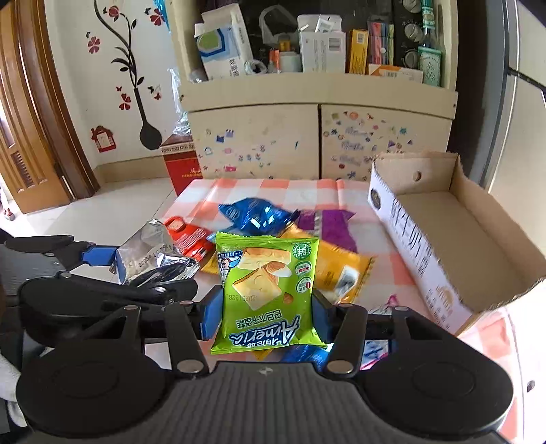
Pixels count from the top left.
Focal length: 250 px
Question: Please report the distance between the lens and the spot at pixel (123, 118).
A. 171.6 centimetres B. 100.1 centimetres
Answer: B.

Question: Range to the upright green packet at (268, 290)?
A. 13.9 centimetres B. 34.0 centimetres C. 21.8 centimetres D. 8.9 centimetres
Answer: A.

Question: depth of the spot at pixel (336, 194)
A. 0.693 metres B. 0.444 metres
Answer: B.

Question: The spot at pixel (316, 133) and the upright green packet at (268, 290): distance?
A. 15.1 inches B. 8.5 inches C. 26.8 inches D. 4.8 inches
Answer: A.

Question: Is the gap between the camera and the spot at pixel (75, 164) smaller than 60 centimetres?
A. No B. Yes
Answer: A.

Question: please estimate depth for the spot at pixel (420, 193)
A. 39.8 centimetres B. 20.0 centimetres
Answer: A.

